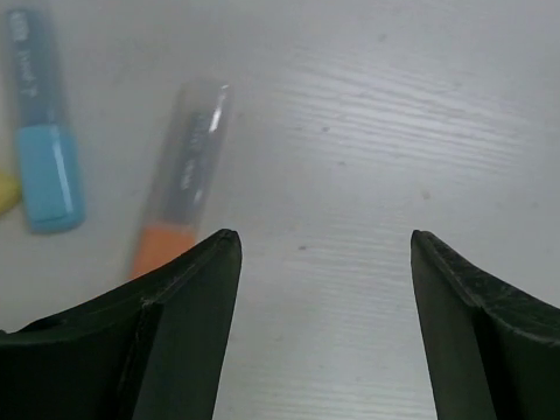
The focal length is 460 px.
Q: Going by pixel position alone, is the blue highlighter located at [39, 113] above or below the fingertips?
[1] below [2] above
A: [2] above
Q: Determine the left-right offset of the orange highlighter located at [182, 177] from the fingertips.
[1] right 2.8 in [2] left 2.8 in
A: [2] left 2.8 in
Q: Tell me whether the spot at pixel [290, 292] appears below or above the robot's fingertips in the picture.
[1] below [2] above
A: [1] below
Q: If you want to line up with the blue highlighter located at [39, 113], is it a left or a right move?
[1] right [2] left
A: [2] left
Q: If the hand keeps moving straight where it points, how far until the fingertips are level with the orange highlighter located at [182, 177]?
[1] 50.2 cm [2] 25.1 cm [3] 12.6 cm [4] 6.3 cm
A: [4] 6.3 cm
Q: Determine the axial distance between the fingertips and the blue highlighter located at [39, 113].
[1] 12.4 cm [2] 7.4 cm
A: [2] 7.4 cm
